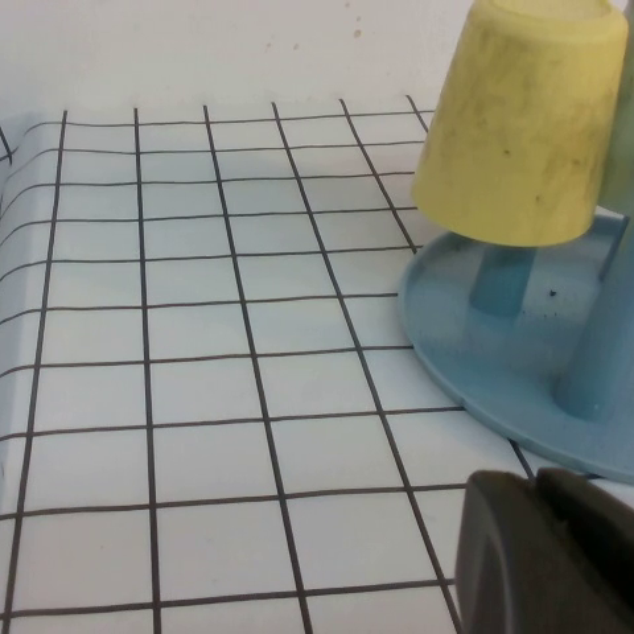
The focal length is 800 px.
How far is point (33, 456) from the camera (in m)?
0.324
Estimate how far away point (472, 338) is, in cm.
37.7
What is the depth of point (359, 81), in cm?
58.7
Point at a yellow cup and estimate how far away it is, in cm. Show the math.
Location: (523, 119)
Edges: (438, 99), (609, 134)
Span in the image = sqrt((609 - 438)^2 + (134 - 99)^2) = 175 px
Physical span ≈ 6.8 cm
Depth = focal length * physical span / span in the image = 800 * 6.8 / 175 = 31.1 cm
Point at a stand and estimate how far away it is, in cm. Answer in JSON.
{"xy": [494, 358], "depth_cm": 36.6}
